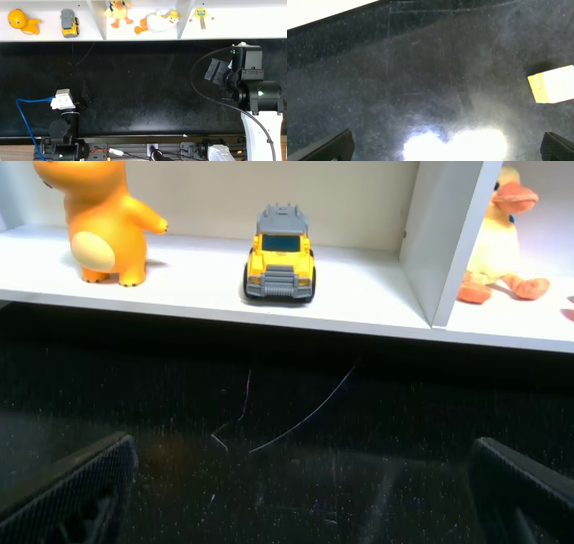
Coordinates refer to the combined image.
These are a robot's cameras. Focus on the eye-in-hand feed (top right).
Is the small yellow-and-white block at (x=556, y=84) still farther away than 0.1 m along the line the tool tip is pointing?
Yes.
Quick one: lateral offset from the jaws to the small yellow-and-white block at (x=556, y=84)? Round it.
For the small yellow-and-white block at (x=556, y=84): 18 cm to the right.
